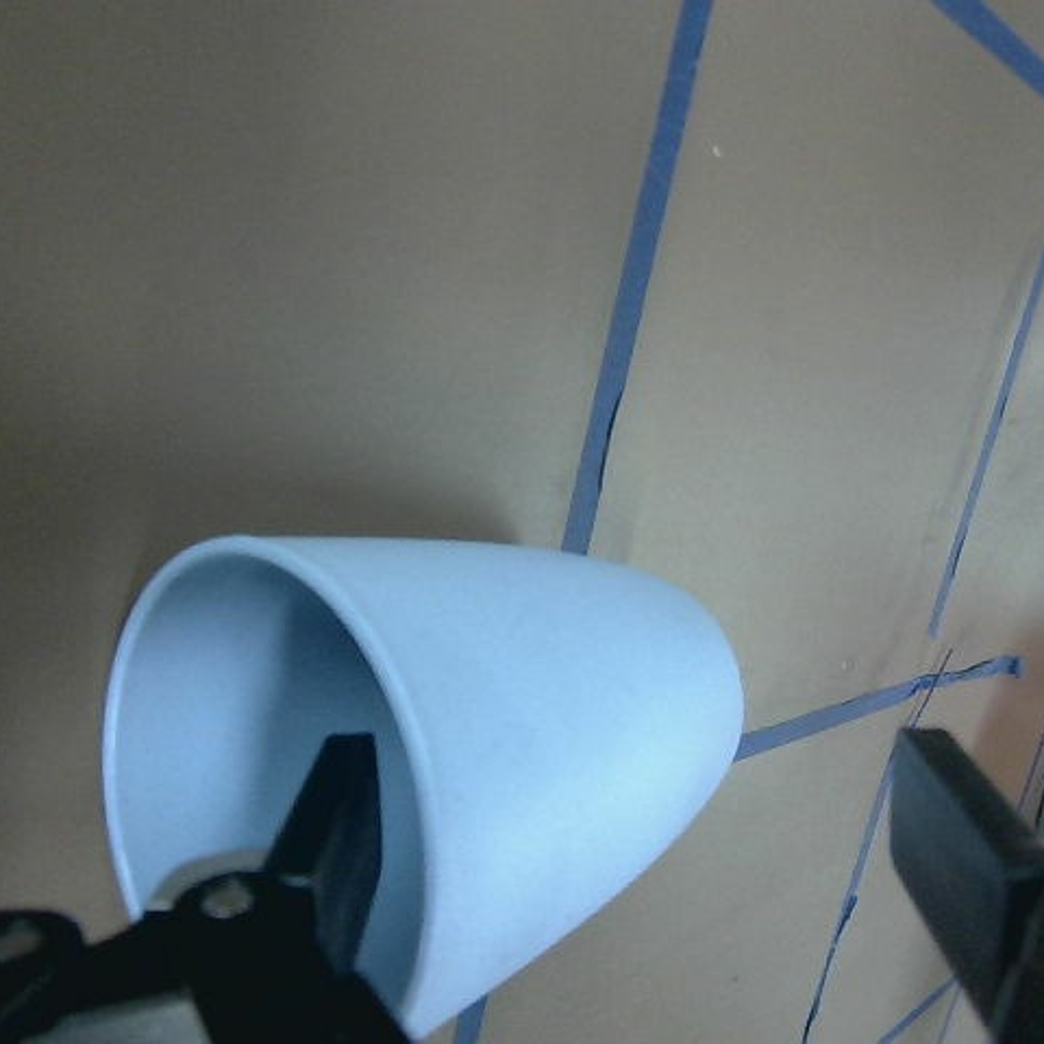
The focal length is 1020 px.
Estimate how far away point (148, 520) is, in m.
0.171
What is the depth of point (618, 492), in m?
0.257
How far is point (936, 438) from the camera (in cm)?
38.1
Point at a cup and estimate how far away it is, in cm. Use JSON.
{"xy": [549, 697], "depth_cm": 15.5}
